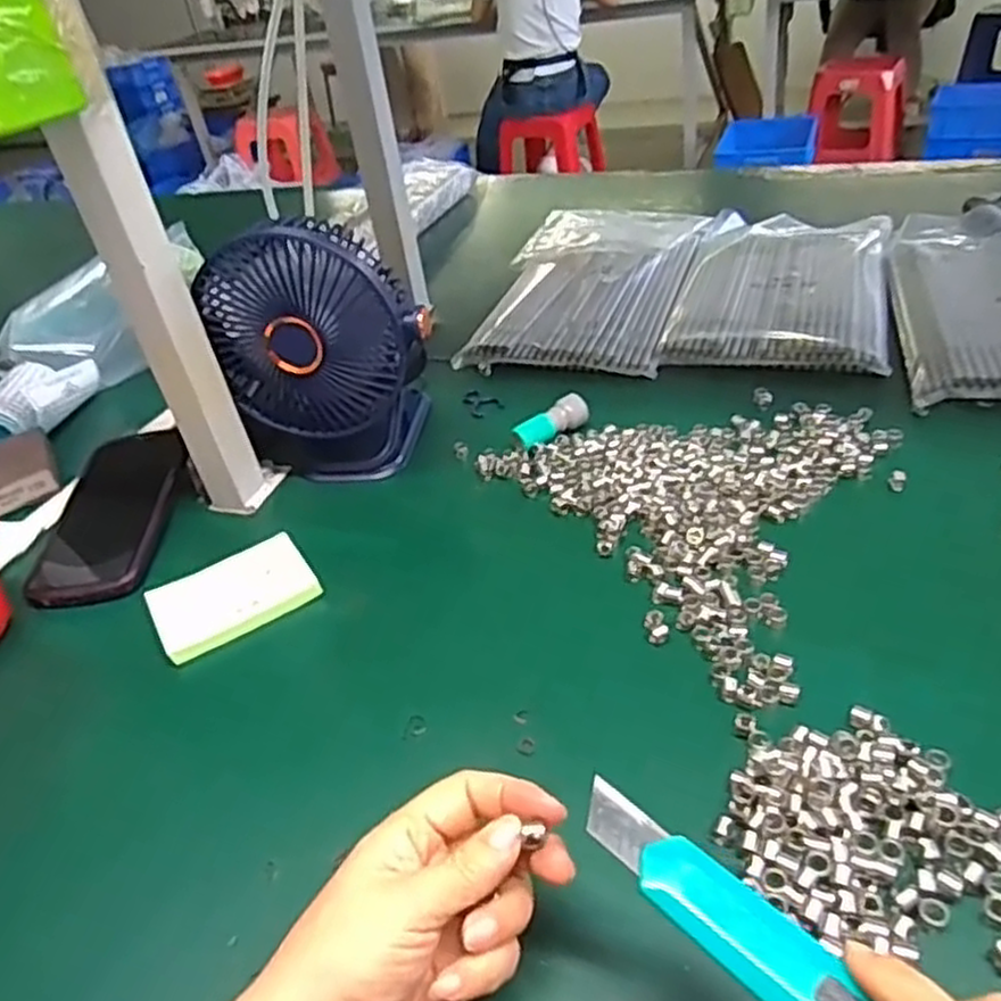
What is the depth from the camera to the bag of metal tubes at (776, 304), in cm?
78.4
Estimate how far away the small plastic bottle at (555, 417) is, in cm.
63.0
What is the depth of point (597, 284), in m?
0.82
